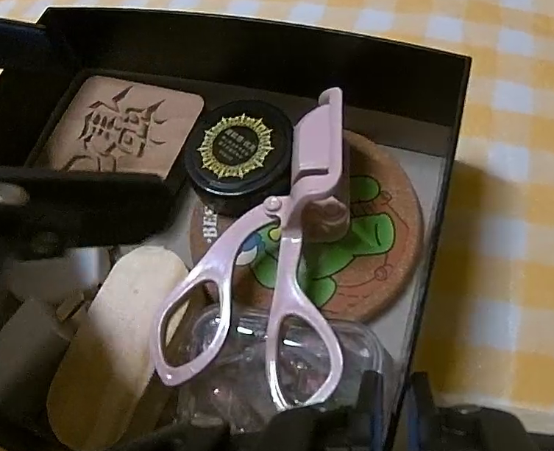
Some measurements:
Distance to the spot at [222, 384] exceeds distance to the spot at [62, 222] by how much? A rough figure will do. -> 8 cm
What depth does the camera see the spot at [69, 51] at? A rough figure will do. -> 28 cm
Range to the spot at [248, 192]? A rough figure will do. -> 23 cm
